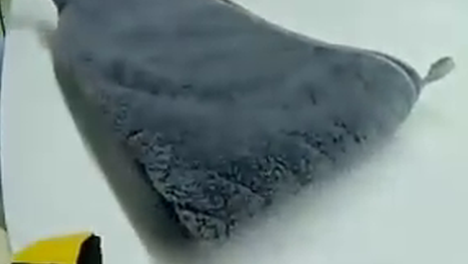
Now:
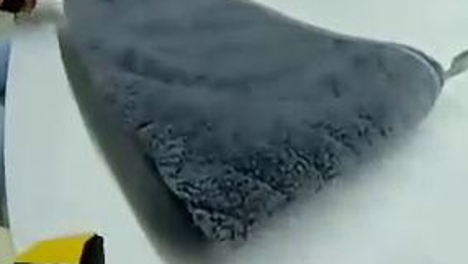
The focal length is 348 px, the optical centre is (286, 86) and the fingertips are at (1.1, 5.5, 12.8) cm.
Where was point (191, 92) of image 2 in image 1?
[177, 102]
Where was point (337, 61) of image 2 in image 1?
[317, 69]
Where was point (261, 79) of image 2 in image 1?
[243, 88]
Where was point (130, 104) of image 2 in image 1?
[121, 114]
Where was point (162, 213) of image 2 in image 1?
[152, 215]
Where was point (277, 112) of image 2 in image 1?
[258, 120]
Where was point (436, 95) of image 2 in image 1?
[411, 103]
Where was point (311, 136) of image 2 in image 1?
[289, 144]
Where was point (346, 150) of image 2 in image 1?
[321, 156]
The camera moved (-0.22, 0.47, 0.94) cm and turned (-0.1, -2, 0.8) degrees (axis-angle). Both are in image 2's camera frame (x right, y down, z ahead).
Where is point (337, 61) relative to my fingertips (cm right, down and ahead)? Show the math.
In image 1: (317, 69)
Lens distortion: small
With the camera's turn undone = (317, 69) rotated by (0.1, 2, -0.8) degrees = (329, 68)
Shift in x = 329 - 337 = -8 px, too small to triangulate
Depth by eye ≈ 19.5 cm
Right of the camera = (x - centre x) × depth / focal length = (337 - 286) × 19.5 / 348 = 2.9 cm
Down from the camera = (y - centre y) × depth / focal length = (61 - 86) × 19.5 / 348 = -1.4 cm
Offset = (right, down, depth) - fingertips = (2.9, -1.4, 19.5) - (1.1, 5.5, 12.8) = (1.8, -6.9, 6.7) cm
Between the fingers? no
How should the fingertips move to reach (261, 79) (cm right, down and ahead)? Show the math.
In image 1: (243, 88)
Lens distortion: too large to triangulate
Depth by eye ≈ 17.7 cm
Right of the camera = (x - centre x) × depth / focal length = (261 - 286) × 17.7 / 348 = -1.3 cm
Down from the camera = (y - centre y) × depth / focal length = (79 - 86) × 17.7 / 348 = -0.4 cm
Offset = (right, down, depth) - fingertips = (-1.3, -0.4, 17.7) - (1.1, 5.5, 12.8) = (-2.4, -5.9, 4.9) cm
Between the fingers? no
